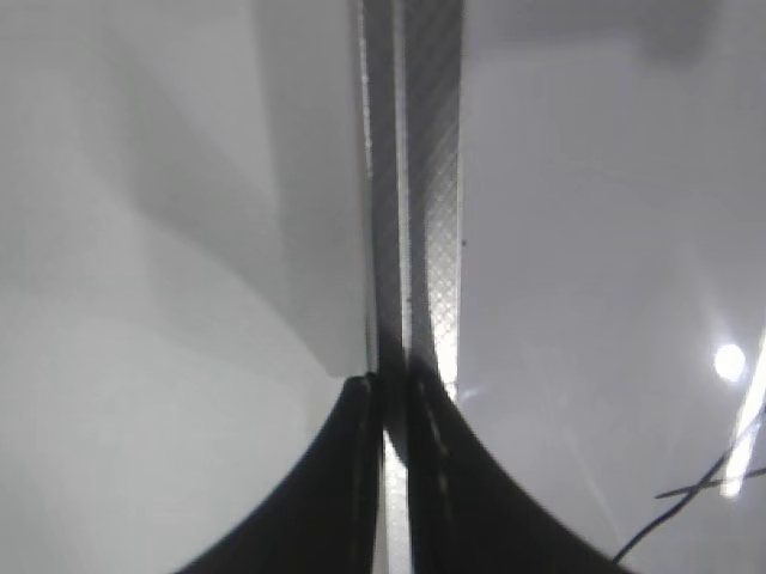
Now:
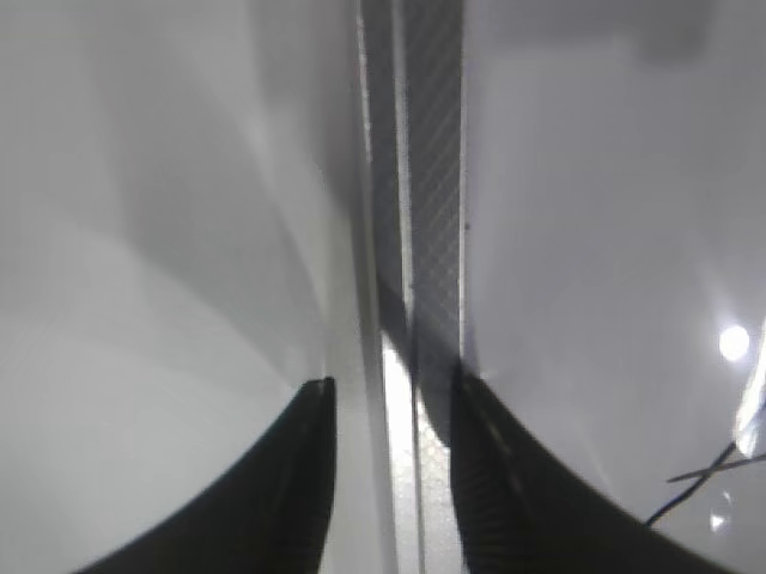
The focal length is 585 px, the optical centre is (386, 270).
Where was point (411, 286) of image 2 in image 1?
[408, 300]
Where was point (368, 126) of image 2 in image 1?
[369, 143]
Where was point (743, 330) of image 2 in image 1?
[739, 350]
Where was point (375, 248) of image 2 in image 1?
[375, 264]
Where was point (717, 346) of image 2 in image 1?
[711, 364]
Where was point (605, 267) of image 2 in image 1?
[599, 284]
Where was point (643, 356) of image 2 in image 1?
[636, 372]
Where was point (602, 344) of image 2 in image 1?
[597, 360]
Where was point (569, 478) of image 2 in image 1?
on the gripper
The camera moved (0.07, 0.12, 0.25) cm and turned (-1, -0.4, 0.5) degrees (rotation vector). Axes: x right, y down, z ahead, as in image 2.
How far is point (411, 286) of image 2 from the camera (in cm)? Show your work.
Same point in image 1: (408, 300)
Lens distortion: small
Without the rotation = (408, 300) rotated by (1, 0.4, -0.5) degrees = (412, 290)
Shift in y = 290 - 286 = 4 px, too small to triangulate
Depth ≈ 11.6 cm
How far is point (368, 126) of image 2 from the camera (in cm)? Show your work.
Same point in image 1: (369, 143)
Lens distortion: small
Without the rotation = (369, 143) rotated by (1, 0.4, -0.5) degrees = (372, 132)
Shift in y = 132 - 126 = 6 px, too small to triangulate
Depth ≈ 10.2 cm
